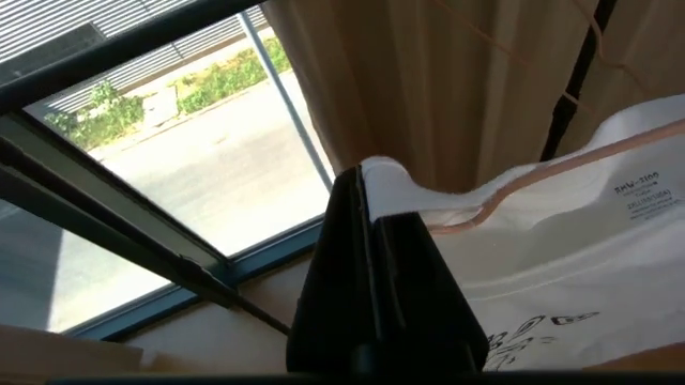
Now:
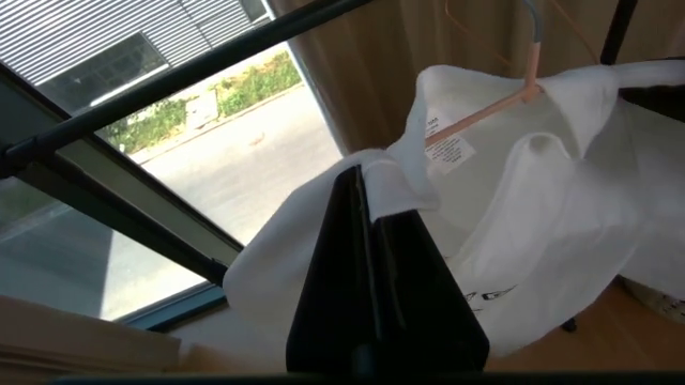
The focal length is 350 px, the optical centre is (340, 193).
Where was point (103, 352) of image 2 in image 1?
[55, 371]
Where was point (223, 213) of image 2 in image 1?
[185, 215]
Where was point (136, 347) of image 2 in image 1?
[94, 362]
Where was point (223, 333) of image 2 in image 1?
[188, 341]
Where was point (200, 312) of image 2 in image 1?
[163, 321]
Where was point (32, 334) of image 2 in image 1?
out of view
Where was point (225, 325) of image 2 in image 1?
[190, 333]
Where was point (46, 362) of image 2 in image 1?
out of view
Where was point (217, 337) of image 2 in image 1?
[182, 346]
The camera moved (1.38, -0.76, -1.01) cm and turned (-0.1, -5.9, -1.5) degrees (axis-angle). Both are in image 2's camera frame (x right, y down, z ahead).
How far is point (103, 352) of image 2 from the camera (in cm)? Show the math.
Match in image 1: (55, 371)
Lens distortion: small
Without the rotation = (55, 371) rotated by (0.1, 5.9, 1.5) degrees = (107, 351)
Disparity in x = 107 - 103 = 4 px, too small to triangulate
Estimated depth ≈ 70.1 cm
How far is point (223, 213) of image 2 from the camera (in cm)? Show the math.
Match in image 1: (185, 215)
Lens distortion: small
Without the rotation = (185, 215) rotated by (0.1, 5.9, 1.5) degrees = (226, 210)
Disparity in x = 226 - 223 = 3 px, too small to triangulate
Estimated depth ≈ 128.5 cm
